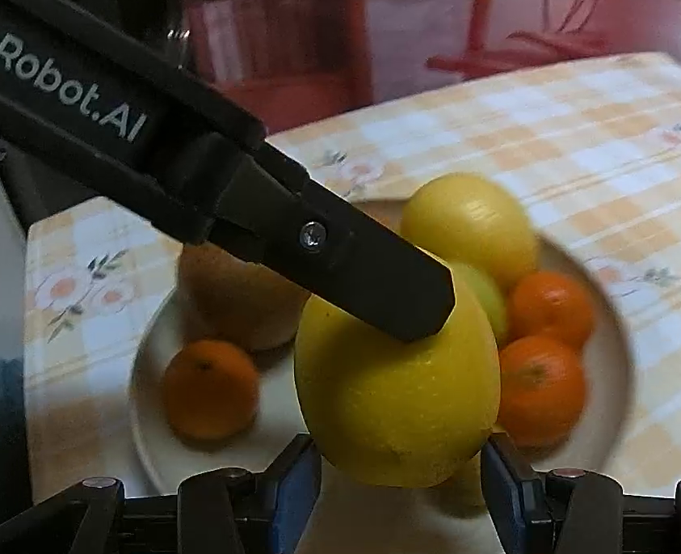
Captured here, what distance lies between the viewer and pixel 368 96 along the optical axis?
2.160 feet

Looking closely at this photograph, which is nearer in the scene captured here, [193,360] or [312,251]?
[312,251]

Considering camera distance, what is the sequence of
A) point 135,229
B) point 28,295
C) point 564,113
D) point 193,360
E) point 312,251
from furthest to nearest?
1. point 564,113
2. point 135,229
3. point 28,295
4. point 193,360
5. point 312,251

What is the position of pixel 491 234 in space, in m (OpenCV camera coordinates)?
(0.060, -0.018, 0.237)

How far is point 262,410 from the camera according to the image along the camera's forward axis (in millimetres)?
237

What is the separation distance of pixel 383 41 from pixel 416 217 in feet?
1.41

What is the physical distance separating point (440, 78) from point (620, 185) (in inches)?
13.52

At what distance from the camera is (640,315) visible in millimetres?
258

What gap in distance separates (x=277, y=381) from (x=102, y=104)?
18.7 centimetres

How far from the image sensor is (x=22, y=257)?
926mm

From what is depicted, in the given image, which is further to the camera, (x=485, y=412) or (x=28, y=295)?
(x=28, y=295)

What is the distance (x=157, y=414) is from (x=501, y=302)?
139mm

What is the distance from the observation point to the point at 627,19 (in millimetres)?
538

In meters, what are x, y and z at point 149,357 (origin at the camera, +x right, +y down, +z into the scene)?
(-0.079, 0.032, 0.237)

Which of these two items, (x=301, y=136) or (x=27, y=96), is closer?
(x=27, y=96)

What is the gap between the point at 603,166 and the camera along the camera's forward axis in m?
0.36

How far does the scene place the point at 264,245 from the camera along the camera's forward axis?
0.10 m

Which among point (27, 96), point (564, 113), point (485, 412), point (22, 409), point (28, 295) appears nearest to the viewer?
point (27, 96)

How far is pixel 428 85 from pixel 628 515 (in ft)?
2.02

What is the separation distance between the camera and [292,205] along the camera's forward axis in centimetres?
10.2

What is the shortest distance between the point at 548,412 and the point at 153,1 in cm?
110.2

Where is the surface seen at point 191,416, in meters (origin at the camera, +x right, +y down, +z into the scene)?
(-0.055, 0.050, 0.212)

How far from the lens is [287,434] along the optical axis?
0.746 feet
